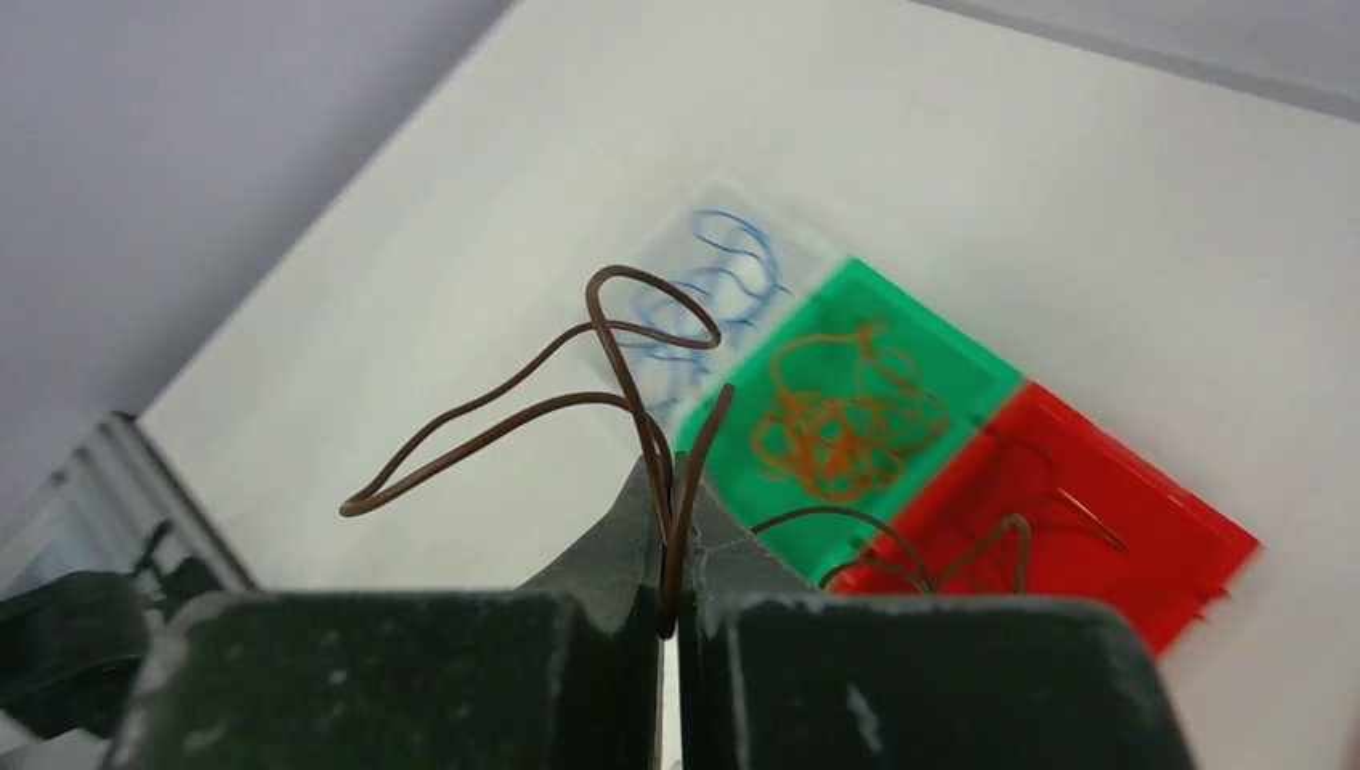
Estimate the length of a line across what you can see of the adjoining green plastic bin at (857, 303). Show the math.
Real size ≈ 11.8 cm
Edge pixels: (769, 340), (922, 487)
Size in the image = √((922 − 769)² + (487 − 340)²) = 212 px
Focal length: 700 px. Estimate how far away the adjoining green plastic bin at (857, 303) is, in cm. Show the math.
Distance = focal length × real size / size in the image = 700 × 11.8 / 212 = 39.0 cm
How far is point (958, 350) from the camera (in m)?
0.371
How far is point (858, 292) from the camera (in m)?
0.410
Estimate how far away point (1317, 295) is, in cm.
40.2
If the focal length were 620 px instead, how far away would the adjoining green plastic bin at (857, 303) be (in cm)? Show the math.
Distance = focal length × real size / size in the image = 620 × 11.8 / 212 = 34.5 cm
